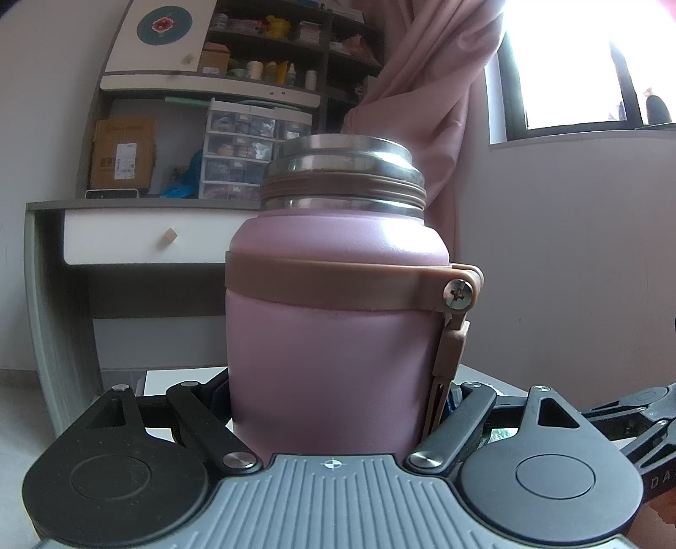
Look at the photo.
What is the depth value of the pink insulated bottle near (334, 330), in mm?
79mm.
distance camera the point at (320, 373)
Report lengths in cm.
8.2cm.
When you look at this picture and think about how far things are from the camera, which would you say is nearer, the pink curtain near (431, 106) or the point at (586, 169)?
The point at (586, 169).
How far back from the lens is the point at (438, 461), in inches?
2.4in.
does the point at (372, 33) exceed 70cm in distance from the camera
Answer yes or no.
Yes.
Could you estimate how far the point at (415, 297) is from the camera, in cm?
8.0cm.
